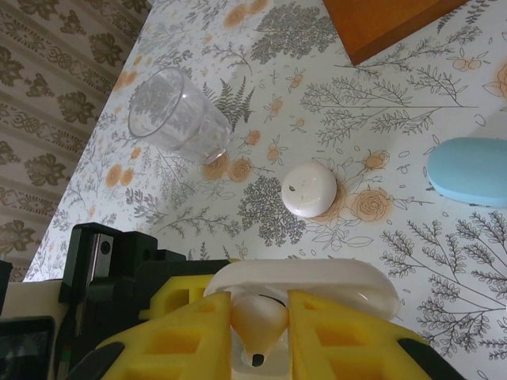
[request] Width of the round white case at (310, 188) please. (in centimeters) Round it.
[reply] 5
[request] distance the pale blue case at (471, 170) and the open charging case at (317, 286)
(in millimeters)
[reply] 162
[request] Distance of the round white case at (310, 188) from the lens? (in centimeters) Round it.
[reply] 26
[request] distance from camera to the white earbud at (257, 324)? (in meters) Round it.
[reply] 0.09
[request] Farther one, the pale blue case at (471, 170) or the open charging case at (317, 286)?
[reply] pale blue case
